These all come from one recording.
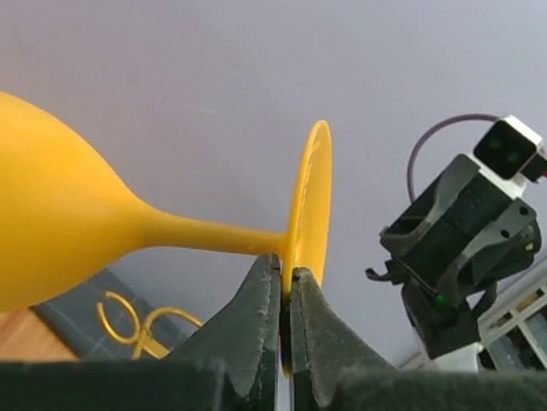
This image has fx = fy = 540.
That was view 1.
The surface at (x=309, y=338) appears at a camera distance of 89 millimetres.
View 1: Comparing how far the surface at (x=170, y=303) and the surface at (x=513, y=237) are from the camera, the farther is the surface at (x=170, y=303).
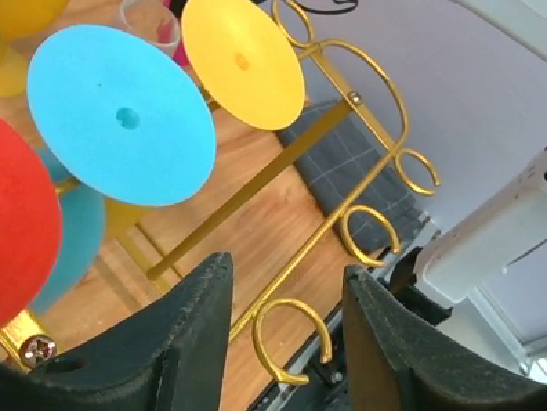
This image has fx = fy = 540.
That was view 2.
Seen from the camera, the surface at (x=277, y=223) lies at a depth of 710 millimetres.
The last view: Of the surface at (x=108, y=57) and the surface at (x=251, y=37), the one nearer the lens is the surface at (x=108, y=57).
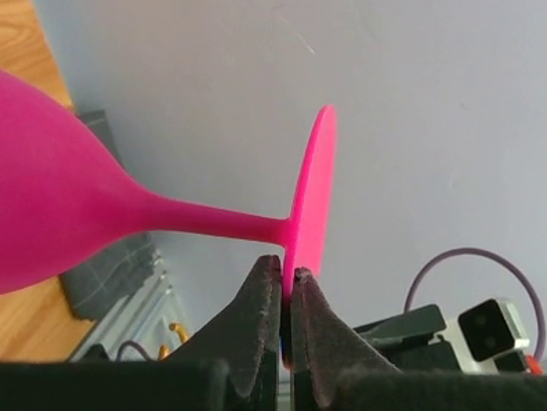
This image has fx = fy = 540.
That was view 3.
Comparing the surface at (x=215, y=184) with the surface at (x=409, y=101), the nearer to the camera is the surface at (x=409, y=101).
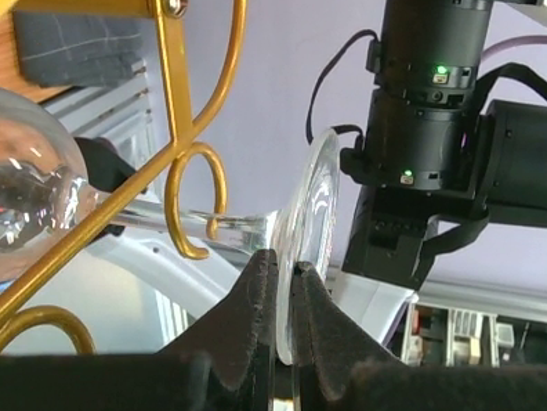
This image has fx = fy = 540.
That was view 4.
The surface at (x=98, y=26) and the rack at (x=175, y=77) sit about 517 millimetres from each other.
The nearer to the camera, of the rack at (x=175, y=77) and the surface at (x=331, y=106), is the rack at (x=175, y=77).
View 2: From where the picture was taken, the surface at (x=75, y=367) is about 73 millimetres away.
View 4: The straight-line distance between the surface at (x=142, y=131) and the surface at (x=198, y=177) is 104 millimetres.
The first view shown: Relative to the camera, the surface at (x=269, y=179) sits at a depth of 847 millimetres.
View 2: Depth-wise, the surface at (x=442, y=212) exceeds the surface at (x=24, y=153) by 737 millimetres.
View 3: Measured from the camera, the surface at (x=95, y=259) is 699 millimetres away.
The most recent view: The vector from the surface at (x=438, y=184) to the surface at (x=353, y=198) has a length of 430 millimetres.
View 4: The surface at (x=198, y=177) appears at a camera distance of 806 millimetres.
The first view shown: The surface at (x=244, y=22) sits 767 millimetres from the camera.
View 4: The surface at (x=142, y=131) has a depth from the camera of 764 millimetres.
